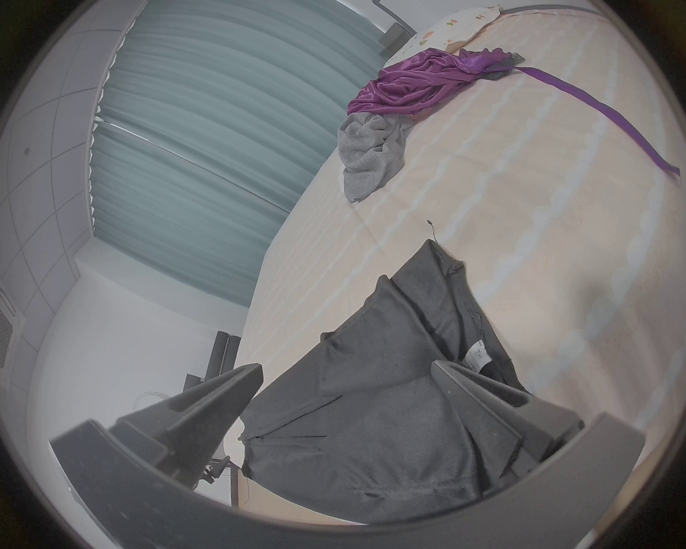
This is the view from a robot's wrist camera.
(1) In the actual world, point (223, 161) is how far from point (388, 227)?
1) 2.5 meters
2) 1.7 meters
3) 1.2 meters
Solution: 2
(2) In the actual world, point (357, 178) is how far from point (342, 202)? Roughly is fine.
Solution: 0.1 meters.
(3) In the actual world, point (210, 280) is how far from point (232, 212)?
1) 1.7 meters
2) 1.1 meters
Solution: 2
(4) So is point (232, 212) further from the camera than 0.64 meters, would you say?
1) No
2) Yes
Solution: 2
